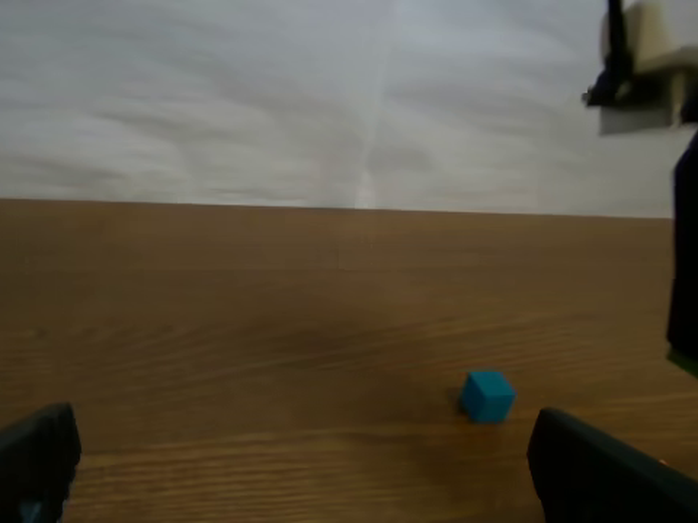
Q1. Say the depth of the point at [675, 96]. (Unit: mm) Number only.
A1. 203

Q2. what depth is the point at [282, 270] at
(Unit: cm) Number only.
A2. 50.4

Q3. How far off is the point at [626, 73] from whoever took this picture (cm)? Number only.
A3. 21.1

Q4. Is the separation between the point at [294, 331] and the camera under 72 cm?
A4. yes

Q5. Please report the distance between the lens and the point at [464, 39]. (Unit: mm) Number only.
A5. 615

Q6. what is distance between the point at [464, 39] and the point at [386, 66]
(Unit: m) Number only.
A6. 0.106

